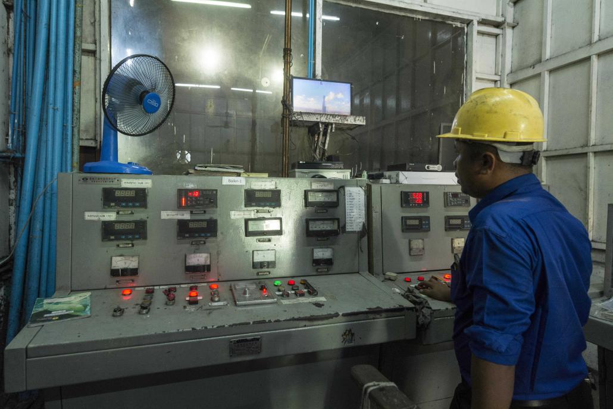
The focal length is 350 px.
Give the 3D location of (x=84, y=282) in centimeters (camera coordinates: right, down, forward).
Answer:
(-89, 31, 141)

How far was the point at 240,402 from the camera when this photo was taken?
1.38 m

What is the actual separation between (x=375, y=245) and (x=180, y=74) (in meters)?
1.74

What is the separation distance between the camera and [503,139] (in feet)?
2.97

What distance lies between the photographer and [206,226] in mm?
1532

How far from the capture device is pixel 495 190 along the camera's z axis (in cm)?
92

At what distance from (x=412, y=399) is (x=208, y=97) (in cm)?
220

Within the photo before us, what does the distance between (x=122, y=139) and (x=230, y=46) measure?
982mm

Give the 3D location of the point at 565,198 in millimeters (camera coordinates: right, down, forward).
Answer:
(2021, -47, 2744)

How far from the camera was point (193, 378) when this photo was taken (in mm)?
1320

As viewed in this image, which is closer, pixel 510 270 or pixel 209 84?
pixel 510 270

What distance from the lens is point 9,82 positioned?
6.72ft

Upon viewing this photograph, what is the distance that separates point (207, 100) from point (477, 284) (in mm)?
2174

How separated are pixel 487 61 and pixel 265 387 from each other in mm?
3277

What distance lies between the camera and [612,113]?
94.5 inches

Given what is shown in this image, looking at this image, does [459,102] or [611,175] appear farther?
[459,102]

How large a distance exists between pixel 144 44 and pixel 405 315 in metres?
2.30

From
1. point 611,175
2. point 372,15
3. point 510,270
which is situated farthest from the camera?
point 372,15

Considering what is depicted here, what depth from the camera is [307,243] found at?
5.55ft

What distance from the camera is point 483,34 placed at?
3180mm

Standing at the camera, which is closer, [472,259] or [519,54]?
[472,259]

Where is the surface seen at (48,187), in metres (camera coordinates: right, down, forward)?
(-1.42, -0.10, 1.94)

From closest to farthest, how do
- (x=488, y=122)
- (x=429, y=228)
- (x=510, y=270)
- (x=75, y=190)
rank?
(x=510, y=270) < (x=488, y=122) < (x=75, y=190) < (x=429, y=228)
